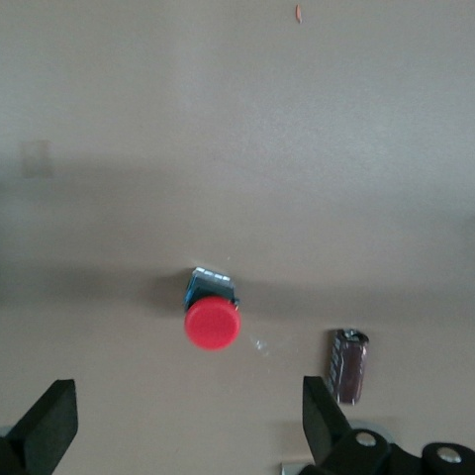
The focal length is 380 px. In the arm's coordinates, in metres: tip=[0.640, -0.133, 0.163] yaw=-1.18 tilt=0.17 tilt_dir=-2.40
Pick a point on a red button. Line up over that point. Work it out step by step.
Red button: pixel (214, 321)
Where the gripper would land: (191, 269)
Gap right in the image ~ 0.015 m
Gap up in the image ~ -0.015 m
Image right, in the arm's axes = (cos(yaw), sin(yaw)) = (cos(-1.18), sin(-1.18)) = (0.381, -0.925)
Image up, in the arm's axes = (-sin(yaw), cos(yaw)) = (0.925, 0.381)
Move = gap right * image right + gap up * image up = 0.015 * (0.381, -0.925) + (-0.015) * (0.925, 0.381) = (-0.008, -0.020) m
Target = tip + move = (0.640, -0.133) + (-0.008, -0.020) = (0.632, -0.153) m
Length of the move = sqrt((-0.008)**2 + (-0.020)**2) = 0.022 m
Lined up before moving (within 0.02 m)? 0.022 >= 0.02, so no
